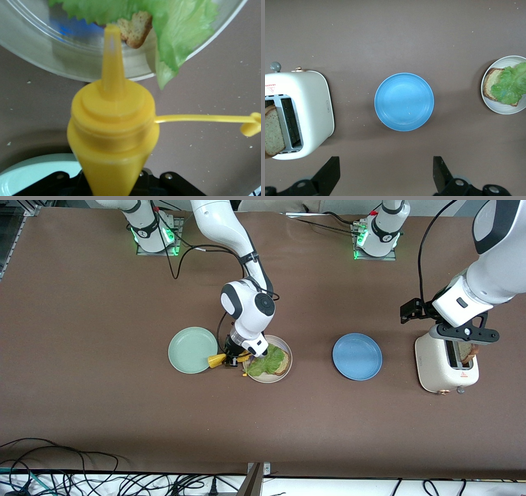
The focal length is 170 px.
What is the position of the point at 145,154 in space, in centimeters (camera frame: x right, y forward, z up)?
(0.8, 9.1, -3.1)

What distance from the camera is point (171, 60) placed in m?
0.111

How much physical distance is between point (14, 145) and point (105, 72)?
180mm

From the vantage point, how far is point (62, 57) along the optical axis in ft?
0.423

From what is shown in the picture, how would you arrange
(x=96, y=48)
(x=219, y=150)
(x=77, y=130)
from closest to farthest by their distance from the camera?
1. (x=77, y=130)
2. (x=96, y=48)
3. (x=219, y=150)

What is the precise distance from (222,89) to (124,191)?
0.576 feet

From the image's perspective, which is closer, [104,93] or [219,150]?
[104,93]

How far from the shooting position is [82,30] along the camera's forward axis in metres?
0.132

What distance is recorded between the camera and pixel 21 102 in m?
0.165

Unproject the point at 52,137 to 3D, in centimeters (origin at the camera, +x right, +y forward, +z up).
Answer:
(-9.4, 19.7, -4.8)

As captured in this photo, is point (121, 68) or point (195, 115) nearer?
point (121, 68)

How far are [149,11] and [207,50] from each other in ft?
0.330

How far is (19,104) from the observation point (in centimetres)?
16.6

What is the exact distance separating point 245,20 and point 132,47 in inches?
4.65

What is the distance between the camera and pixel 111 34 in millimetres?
90

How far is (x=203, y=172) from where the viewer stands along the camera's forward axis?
0.323 meters

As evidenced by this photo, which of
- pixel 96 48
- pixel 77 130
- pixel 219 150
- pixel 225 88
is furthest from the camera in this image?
pixel 219 150

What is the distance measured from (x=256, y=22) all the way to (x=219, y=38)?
3.7 centimetres

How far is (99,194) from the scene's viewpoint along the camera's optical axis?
9.3 centimetres

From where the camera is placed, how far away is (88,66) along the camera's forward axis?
0.447ft

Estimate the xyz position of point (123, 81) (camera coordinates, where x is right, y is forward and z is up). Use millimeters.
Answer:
(-3, 83, 8)

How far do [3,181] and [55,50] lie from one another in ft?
0.620

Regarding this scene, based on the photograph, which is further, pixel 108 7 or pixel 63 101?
pixel 63 101
